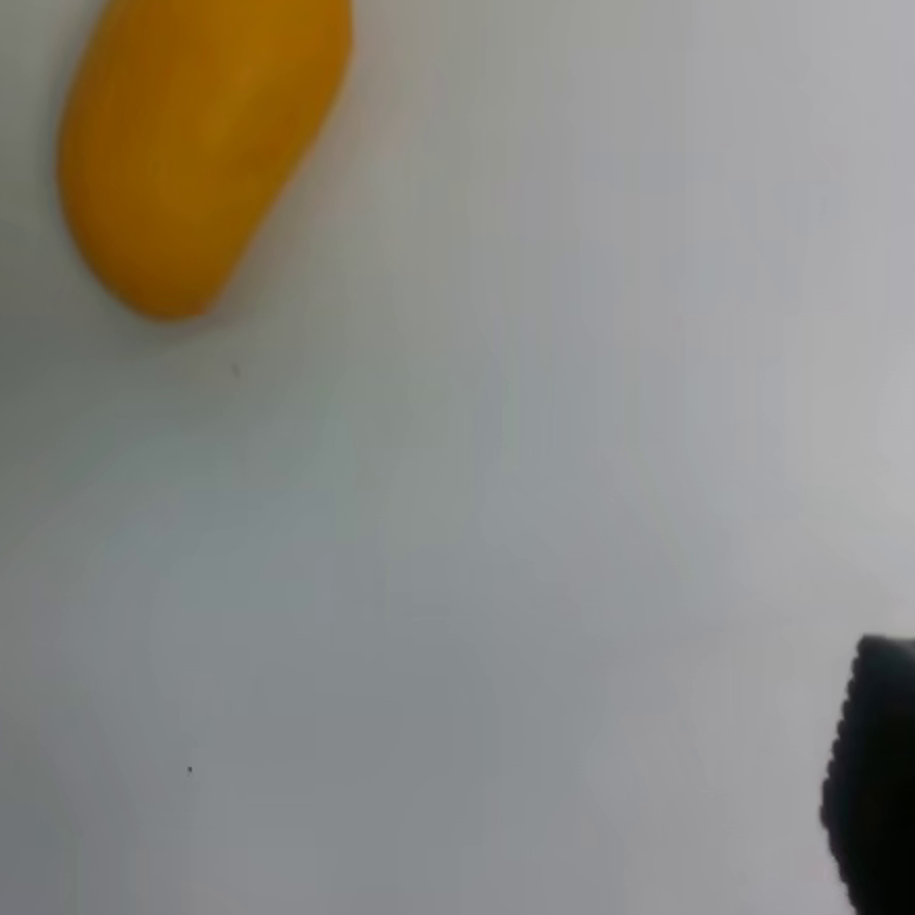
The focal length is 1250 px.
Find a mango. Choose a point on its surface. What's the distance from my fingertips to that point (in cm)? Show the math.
Where the fingertips would meet: pixel (359, 745), depth ≈ 12.0 cm
Mango: pixel (207, 90), depth ≈ 32.4 cm
Forward = object depth - fingertip depth = 32.4 - 12.0 = 20.4 cm
Right of the fingertips ≈ -3.1 cm
Down from the fingertips ≈ -11.6 cm
Straight-line distance = √(forward² + right² + down²) = √(20.4² + (-3.1)² + (-11.6)²) = 23.7 cm
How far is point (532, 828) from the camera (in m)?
0.38
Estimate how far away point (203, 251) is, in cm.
33.9
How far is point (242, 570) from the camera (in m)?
0.39
